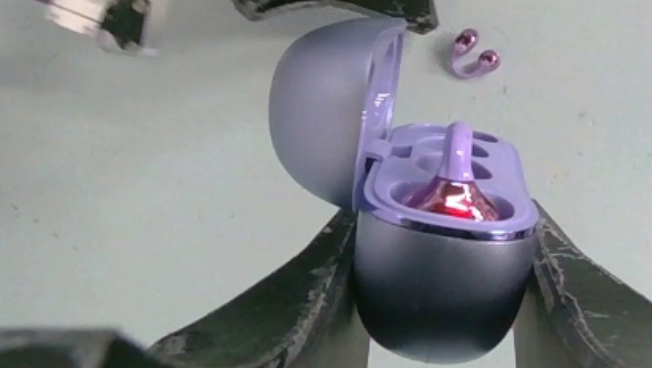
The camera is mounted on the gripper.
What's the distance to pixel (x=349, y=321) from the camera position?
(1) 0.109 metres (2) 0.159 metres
1
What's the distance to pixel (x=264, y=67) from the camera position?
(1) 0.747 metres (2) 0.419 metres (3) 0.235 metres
2
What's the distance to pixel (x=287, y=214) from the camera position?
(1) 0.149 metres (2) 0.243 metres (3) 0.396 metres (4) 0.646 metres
3
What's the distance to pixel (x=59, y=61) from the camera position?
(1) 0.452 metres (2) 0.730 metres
1
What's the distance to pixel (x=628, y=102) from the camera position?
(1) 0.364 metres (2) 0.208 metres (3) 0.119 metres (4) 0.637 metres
1
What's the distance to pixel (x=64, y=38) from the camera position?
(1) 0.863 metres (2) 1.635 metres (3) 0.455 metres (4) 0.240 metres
3
